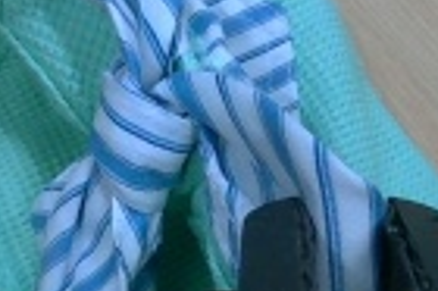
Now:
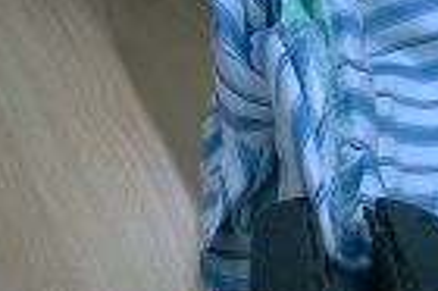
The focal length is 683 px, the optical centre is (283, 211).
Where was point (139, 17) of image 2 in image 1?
out of view
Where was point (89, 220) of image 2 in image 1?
out of view
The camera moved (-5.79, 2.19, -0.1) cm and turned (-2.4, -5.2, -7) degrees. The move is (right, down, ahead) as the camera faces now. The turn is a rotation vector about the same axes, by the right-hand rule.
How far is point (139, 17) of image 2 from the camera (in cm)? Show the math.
Match in image 1: out of view, so can't triangulate
Depth ~ 17.8 cm
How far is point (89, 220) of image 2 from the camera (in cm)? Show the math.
Match in image 1: out of view, so can't triangulate
Depth ~ 15.8 cm
